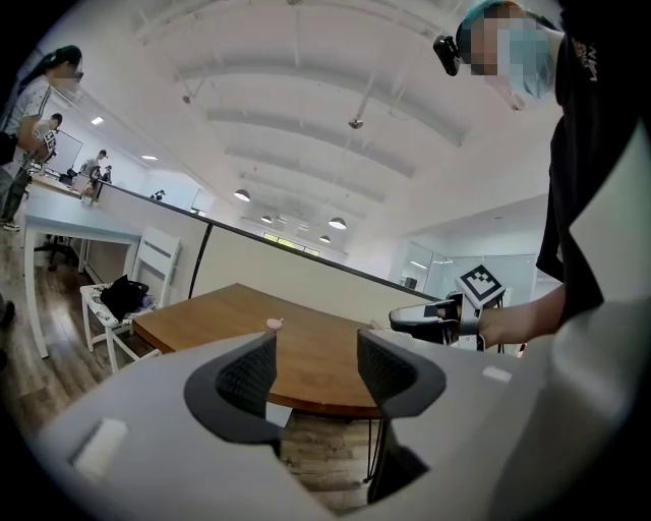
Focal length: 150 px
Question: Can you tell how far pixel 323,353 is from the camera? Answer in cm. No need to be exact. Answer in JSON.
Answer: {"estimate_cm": 40}

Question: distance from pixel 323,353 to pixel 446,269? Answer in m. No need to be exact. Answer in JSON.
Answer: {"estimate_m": 5.05}

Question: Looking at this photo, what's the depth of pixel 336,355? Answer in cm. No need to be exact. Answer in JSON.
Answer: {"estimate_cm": 41}

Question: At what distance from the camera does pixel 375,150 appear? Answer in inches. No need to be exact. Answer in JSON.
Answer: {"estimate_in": 114}

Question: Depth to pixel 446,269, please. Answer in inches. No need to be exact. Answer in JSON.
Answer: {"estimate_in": 151}

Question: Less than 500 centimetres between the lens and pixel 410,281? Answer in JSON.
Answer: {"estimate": true}

